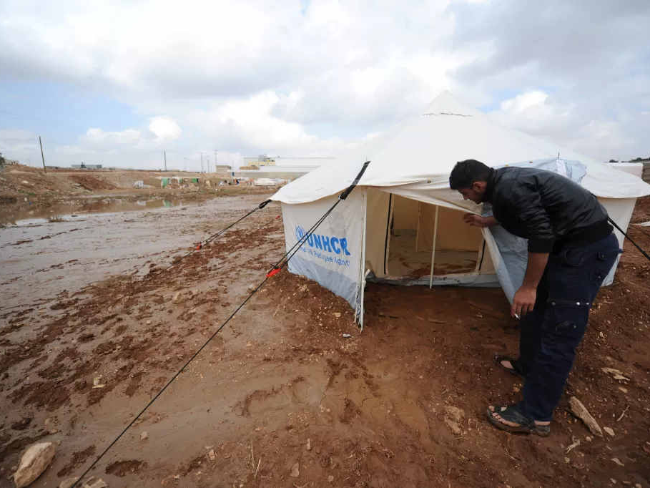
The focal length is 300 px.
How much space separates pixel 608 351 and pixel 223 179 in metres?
57.1

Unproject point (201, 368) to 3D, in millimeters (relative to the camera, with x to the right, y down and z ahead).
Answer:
(-1337, 1350, 3299)

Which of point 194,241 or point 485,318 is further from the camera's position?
point 194,241

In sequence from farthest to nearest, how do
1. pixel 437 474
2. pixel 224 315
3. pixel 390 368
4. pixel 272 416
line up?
pixel 224 315
pixel 390 368
pixel 272 416
pixel 437 474

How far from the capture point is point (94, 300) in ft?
17.3

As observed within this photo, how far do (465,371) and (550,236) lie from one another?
5.39ft

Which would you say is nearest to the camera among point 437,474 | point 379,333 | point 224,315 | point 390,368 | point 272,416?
point 437,474

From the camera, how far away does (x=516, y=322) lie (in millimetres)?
3852

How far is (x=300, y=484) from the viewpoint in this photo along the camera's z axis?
201 cm

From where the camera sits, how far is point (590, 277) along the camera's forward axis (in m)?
2.10

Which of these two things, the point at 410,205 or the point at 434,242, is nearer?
the point at 434,242

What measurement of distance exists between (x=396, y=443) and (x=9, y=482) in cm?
283

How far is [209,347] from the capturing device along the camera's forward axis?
3682mm

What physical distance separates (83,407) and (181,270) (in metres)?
4.01

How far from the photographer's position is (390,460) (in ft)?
7.05

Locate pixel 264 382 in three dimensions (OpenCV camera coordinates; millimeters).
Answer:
(-594, 1372, 3019)

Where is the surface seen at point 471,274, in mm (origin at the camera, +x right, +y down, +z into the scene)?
(2383, 496, 4931)

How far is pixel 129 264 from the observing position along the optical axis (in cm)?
732

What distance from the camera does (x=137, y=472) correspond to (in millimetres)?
2195

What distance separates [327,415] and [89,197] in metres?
30.8

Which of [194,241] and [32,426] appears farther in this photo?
[194,241]

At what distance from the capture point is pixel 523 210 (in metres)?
2.00

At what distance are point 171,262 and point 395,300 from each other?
5.52 m
